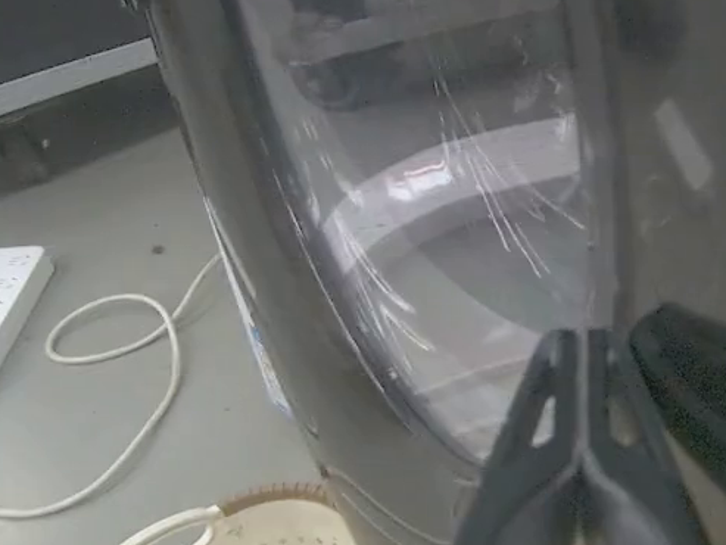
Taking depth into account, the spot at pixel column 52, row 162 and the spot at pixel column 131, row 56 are 24.2 cm apart.
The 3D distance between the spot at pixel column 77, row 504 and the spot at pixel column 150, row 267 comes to 37.7 cm.
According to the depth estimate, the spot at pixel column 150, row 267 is 105.0 cm from the camera.
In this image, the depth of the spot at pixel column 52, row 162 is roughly 130.0 cm.
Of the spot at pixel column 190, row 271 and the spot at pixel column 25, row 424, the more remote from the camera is the spot at pixel column 190, row 271.
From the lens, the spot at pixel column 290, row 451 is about 75.0 cm away.
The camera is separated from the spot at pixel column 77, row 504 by 74.5 cm.
